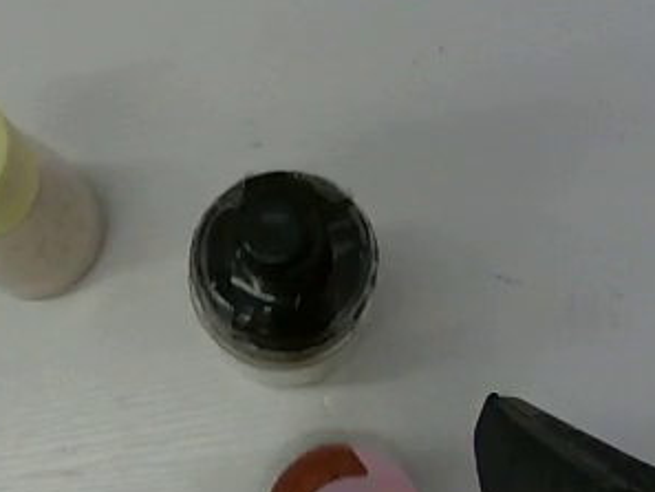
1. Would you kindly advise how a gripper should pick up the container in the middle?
Grip it gently around its sides and keep it upright as you lift.
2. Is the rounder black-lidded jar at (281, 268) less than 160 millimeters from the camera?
no
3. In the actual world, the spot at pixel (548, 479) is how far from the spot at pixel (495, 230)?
265 millimeters
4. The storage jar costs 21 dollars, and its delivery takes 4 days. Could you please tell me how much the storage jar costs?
21 dollars
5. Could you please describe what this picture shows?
A container with a glossy black top stands on a pale surface, with a yellow-topped container partly visible at the left, a pink and reddish-brown object at the bottom edge, and a dark gripper part in the lower right corner.
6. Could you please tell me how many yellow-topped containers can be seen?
There is one yellow-topped container.
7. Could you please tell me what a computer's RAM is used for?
Temporarily holding data in use
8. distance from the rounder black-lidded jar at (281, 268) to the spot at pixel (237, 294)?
25 millimeters
